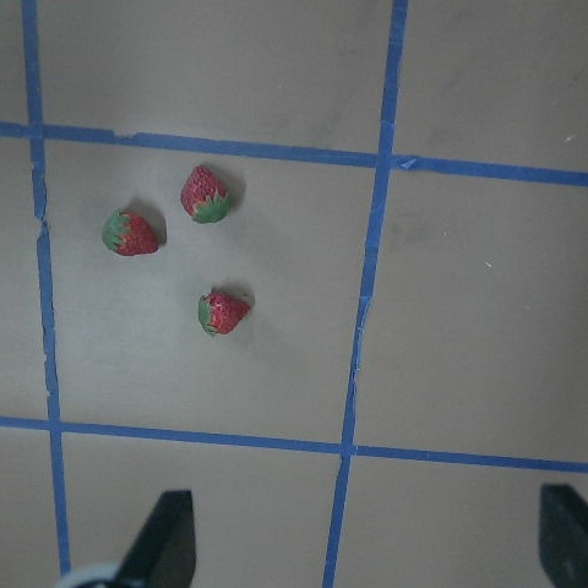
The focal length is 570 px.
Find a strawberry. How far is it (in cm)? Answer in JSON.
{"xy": [205, 199], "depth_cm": 38.0}
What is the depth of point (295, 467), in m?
0.483
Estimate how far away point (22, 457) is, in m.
0.481
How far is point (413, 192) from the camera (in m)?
0.407
